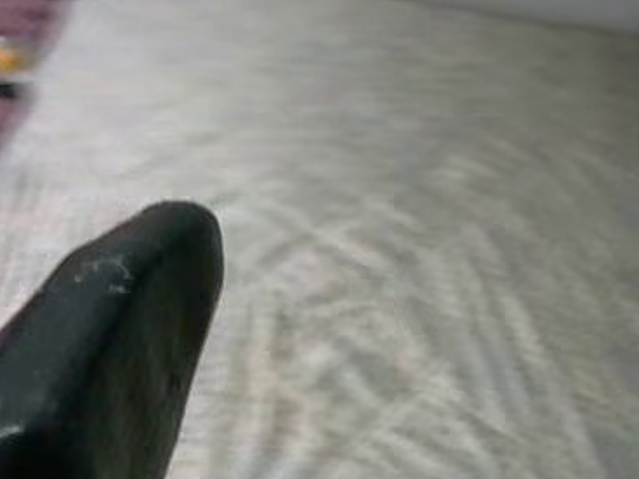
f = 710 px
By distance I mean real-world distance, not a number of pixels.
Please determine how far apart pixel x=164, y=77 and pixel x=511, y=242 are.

50.0 centimetres

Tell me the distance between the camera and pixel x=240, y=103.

92.8 centimetres

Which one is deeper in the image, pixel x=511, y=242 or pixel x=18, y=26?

pixel x=18, y=26

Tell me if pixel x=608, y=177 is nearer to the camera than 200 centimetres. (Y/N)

Y

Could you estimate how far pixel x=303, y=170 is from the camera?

83.4 centimetres

